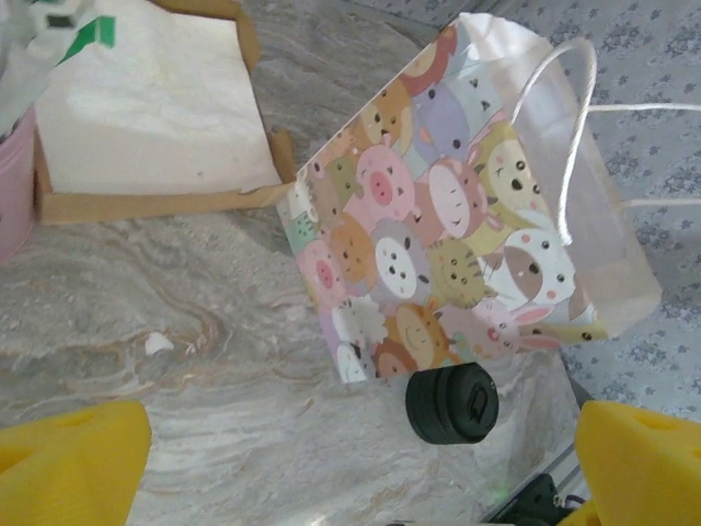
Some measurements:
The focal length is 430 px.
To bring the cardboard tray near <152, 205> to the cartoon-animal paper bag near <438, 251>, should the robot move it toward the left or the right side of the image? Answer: right
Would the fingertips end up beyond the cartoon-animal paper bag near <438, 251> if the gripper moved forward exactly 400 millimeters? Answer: Yes.
